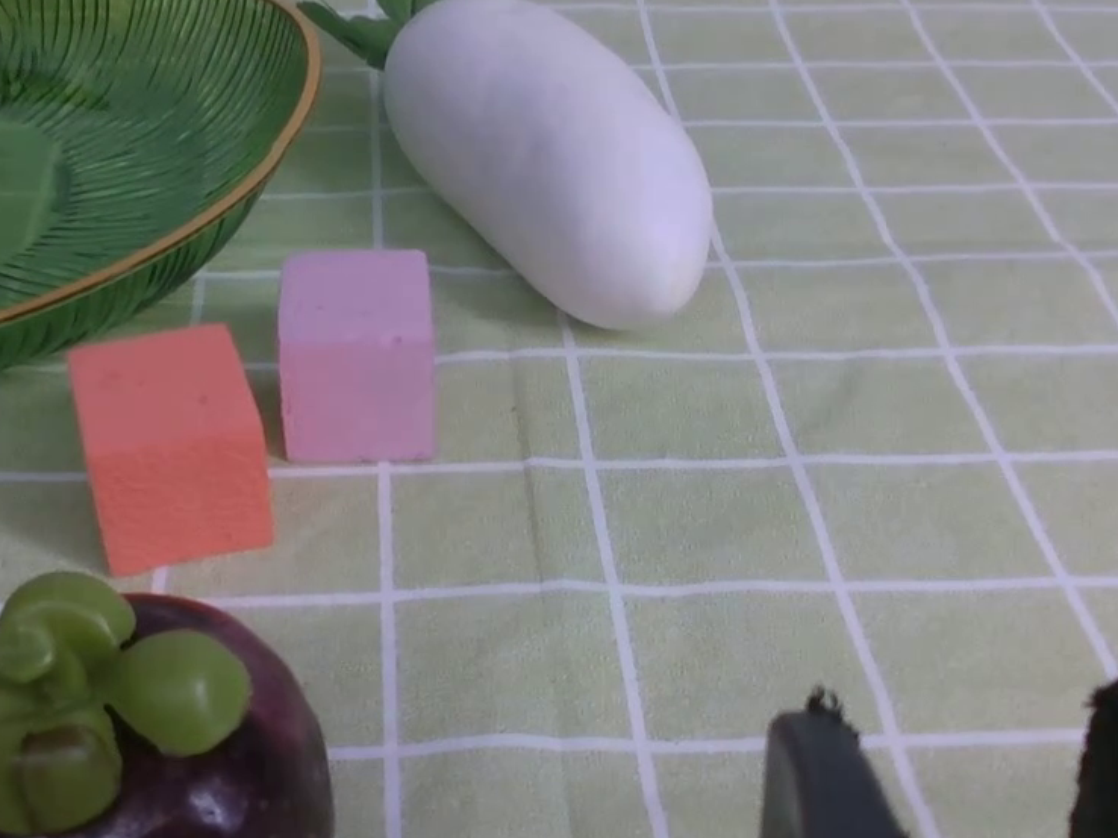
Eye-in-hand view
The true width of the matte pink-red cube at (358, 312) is 3.3 centimeters.
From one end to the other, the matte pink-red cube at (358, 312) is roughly 4.8 centimeters.
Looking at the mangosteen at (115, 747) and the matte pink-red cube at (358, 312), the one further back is the matte pink-red cube.
